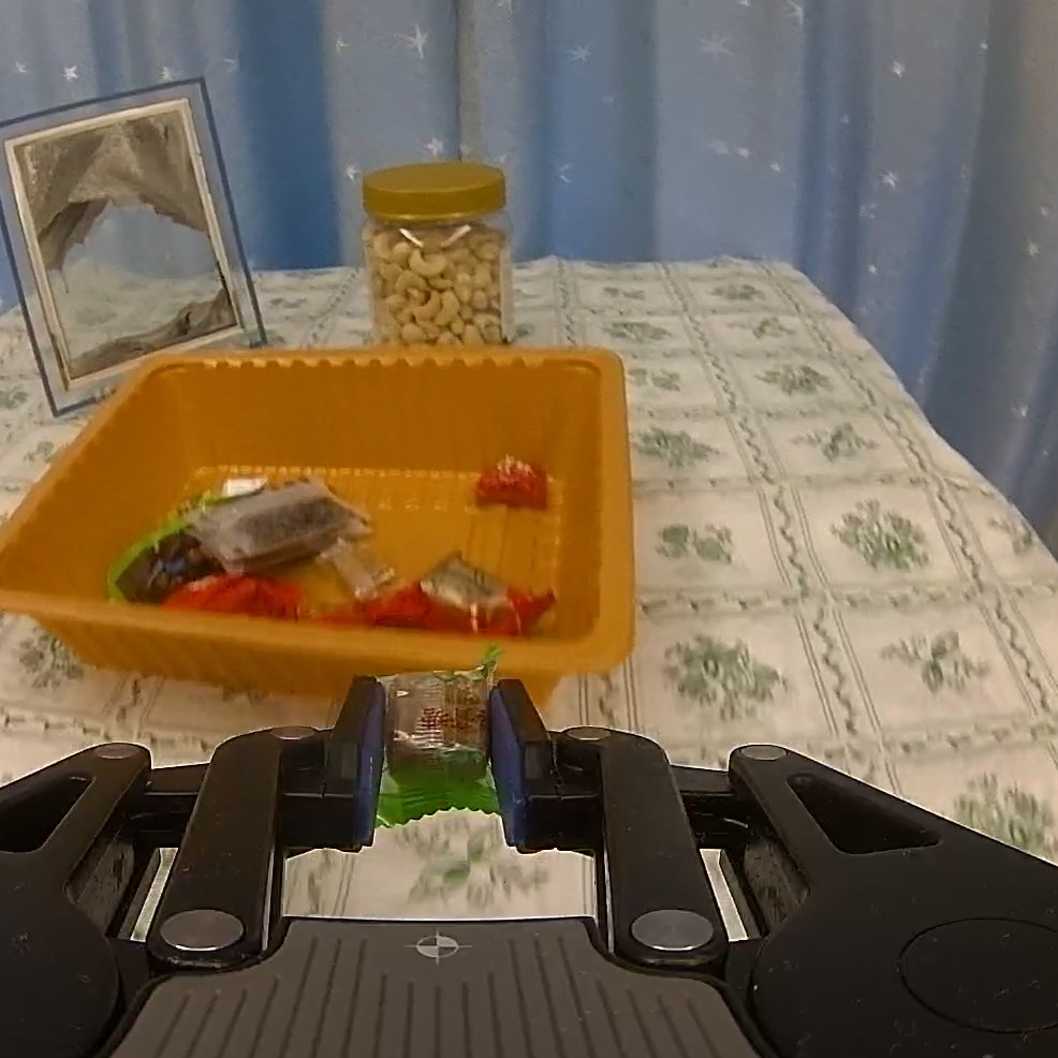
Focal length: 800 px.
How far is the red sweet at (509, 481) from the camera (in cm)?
41.1
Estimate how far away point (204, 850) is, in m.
0.068
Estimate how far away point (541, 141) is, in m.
0.741
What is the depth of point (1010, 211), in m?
0.662
